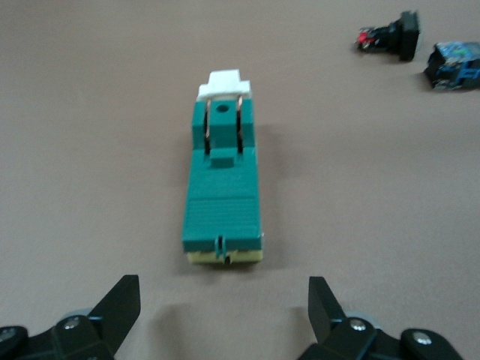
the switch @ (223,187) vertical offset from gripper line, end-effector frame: up: 58 millimeters
